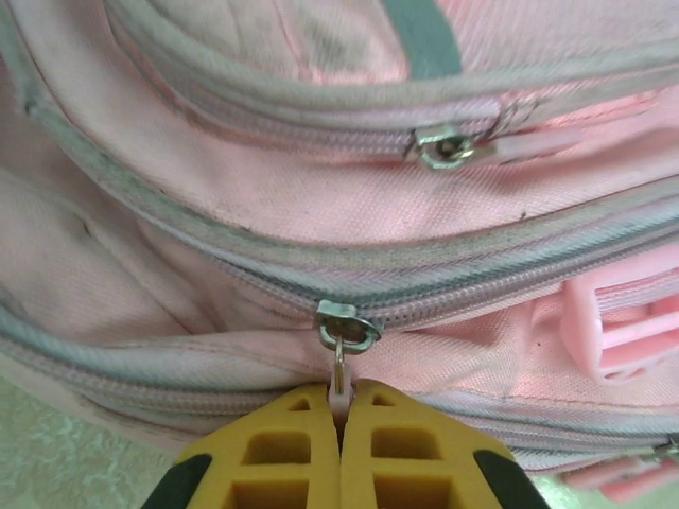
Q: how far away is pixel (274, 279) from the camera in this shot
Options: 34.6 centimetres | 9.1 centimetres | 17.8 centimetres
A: 9.1 centimetres
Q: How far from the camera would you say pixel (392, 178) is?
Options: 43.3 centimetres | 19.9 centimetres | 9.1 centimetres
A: 9.1 centimetres
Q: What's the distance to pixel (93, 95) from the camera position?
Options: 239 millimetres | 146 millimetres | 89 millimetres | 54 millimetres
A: 89 millimetres
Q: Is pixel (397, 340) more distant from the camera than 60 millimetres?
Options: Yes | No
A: Yes
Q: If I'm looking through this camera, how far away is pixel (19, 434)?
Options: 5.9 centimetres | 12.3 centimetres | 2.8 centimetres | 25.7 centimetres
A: 12.3 centimetres
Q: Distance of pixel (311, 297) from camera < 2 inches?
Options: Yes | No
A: No
